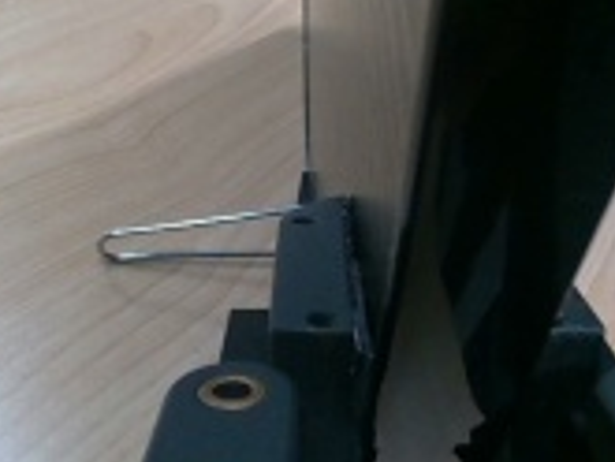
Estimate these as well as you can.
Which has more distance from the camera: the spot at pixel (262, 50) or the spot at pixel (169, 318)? spot at pixel (262, 50)
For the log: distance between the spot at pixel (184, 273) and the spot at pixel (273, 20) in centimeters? 15.9
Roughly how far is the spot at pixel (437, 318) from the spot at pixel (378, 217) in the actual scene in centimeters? 1.4
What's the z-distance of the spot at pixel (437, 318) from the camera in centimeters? 7.0
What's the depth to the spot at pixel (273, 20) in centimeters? 38.9
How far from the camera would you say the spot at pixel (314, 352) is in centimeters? 8.1
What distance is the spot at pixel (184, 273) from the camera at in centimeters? 28.4
